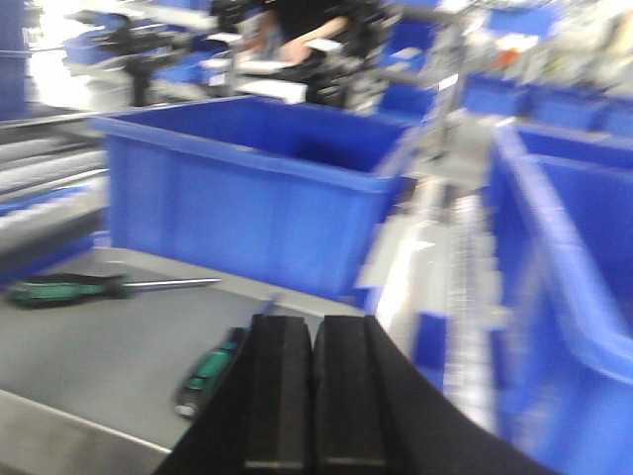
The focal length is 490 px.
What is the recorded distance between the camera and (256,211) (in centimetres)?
53.8

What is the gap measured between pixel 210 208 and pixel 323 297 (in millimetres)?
164

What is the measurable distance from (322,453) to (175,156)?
0.51 metres

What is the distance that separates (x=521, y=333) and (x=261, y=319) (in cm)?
38.3

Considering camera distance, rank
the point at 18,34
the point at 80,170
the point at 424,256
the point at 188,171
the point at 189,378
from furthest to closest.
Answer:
the point at 18,34, the point at 80,170, the point at 424,256, the point at 188,171, the point at 189,378

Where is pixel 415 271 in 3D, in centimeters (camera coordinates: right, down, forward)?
(14.4, 7.2, 69.4)

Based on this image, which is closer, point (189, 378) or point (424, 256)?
point (189, 378)

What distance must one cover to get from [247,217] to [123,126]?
0.17 m

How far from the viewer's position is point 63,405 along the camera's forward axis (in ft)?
1.21

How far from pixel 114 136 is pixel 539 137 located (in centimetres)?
85.3

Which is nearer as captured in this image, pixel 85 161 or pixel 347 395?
pixel 347 395

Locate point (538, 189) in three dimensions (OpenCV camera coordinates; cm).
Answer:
(22.9, -3.3, 50.0)

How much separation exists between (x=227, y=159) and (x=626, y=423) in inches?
15.76

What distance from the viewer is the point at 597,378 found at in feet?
0.91

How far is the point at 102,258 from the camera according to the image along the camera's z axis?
0.58m

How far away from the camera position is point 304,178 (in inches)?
19.95

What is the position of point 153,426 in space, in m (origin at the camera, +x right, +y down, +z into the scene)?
(-0.119, 0.152, 0.362)

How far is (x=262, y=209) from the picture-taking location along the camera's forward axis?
535 millimetres

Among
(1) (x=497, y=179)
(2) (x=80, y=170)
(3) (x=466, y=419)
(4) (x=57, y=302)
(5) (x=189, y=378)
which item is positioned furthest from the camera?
(2) (x=80, y=170)

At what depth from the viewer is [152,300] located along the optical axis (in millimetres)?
520

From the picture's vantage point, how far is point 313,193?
0.51 meters

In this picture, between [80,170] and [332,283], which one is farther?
[80,170]

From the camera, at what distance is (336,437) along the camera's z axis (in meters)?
0.07
